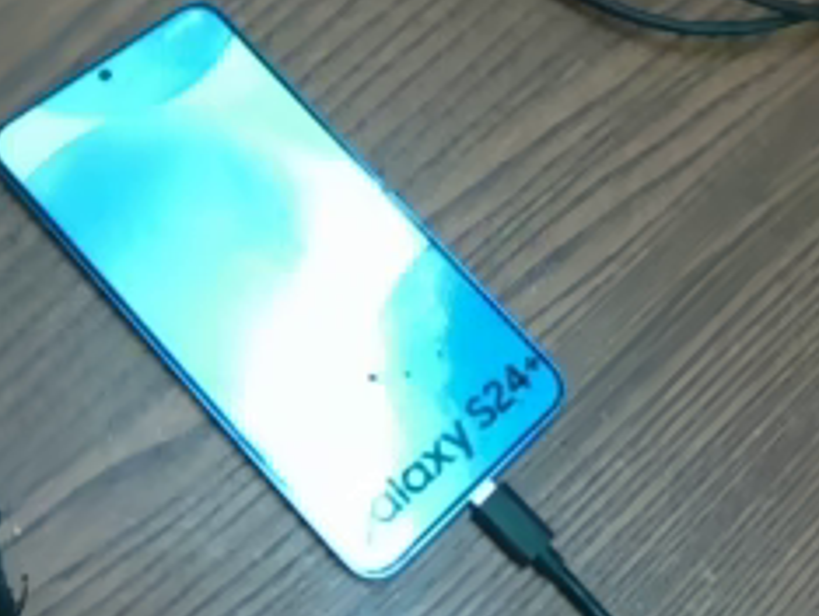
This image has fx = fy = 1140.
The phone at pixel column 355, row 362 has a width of 2.9 inches.
